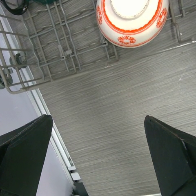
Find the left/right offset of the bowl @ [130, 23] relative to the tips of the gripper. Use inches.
From here, 1.7 inches to the right.

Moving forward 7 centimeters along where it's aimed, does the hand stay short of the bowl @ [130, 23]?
Yes

